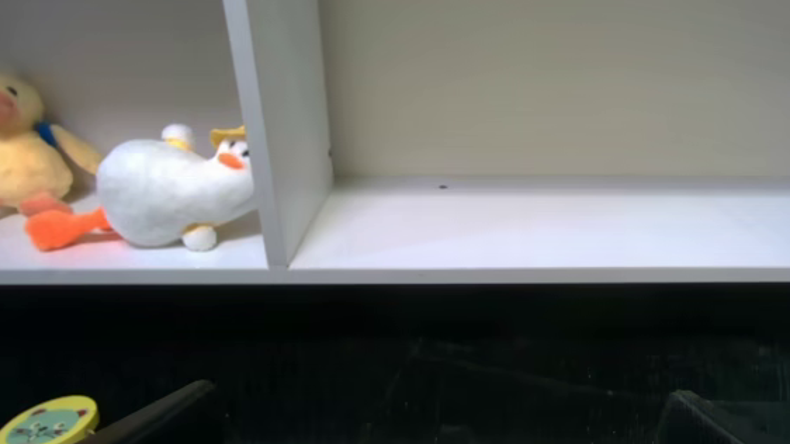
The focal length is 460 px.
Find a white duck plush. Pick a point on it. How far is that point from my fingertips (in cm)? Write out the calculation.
Where the fingertips would meet: pixel (443, 394), depth: about 9.9 cm
White duck plush: pixel (173, 193), depth: about 31.4 cm
Ahead = object depth - fingertip depth = 31.4 - 9.9 = 21.5 cm
Right of the fingertips: about -18.4 cm
Down from the fingertips: about -7.2 cm
Straight-line distance = sqrt(ahead^2 + right^2 + down^2) = sqrt(21.5^2 + (-18.4)^2 + (-7.2)^2) = 29.2 cm
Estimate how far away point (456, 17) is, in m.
0.419
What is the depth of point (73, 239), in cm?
33.8
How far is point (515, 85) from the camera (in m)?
0.448
